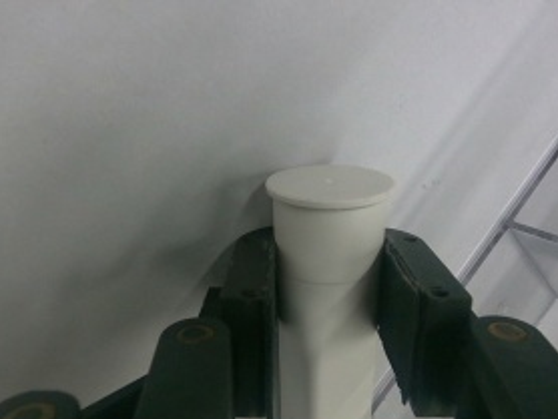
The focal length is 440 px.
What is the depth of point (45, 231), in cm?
8.7
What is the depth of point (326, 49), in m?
0.10
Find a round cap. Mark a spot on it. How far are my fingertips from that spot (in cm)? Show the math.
Where the fingertips would meet: pixel (322, 265), depth: about 11.2 cm
Round cap: pixel (312, 185), depth: about 8.1 cm
Ahead = object depth - fingertip depth = 8.1 - 11.2 = -3.1 cm
Right of the fingertips: about -0.4 cm
Down from the fingertips: about -1.7 cm
Total distance = sqrt(ahead^2 + right^2 + down^2) = sqrt((-3.1)^2 + (-0.4)^2 + (-1.7)^2) = 3.6 cm
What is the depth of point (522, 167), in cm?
14.9
